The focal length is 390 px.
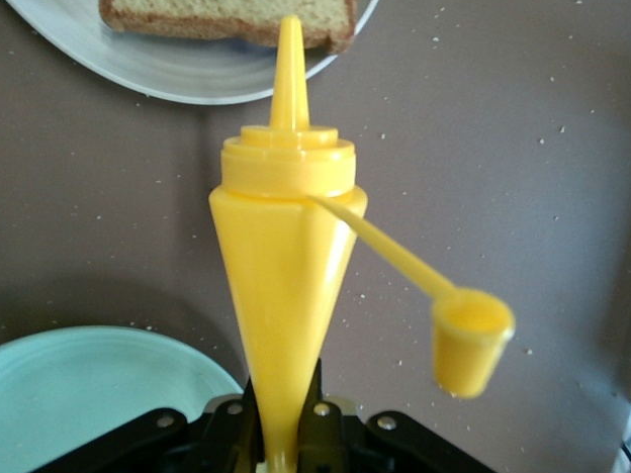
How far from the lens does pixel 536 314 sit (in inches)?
13.00

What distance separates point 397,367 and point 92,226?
23.5 cm

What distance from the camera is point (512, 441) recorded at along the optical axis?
14.34 inches

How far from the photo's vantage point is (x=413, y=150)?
26.1 cm

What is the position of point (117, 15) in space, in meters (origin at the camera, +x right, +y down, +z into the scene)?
(-0.090, -0.101, 0.177)

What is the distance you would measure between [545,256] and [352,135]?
194 millimetres

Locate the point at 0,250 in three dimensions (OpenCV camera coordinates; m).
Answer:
(-0.171, 0.007, 0.211)

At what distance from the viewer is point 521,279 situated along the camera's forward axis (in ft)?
1.035

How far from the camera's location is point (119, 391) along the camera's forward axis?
24.3 centimetres

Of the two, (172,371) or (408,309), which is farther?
(408,309)

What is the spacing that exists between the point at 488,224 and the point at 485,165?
0.045 m

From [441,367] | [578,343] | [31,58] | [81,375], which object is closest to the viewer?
[441,367]

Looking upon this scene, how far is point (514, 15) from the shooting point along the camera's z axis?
256 mm

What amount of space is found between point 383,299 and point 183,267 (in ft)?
0.463

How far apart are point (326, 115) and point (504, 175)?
0.142 m

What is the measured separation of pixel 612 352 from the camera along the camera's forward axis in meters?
0.370

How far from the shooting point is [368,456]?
105 mm

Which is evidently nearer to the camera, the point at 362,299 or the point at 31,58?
the point at 31,58

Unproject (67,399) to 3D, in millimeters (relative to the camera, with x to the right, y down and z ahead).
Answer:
(-151, 100, 236)

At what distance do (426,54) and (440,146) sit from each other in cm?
5.9

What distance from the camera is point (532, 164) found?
0.950ft

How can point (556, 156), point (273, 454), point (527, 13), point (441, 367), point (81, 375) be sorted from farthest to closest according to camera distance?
point (556, 156) → point (527, 13) → point (81, 375) → point (273, 454) → point (441, 367)
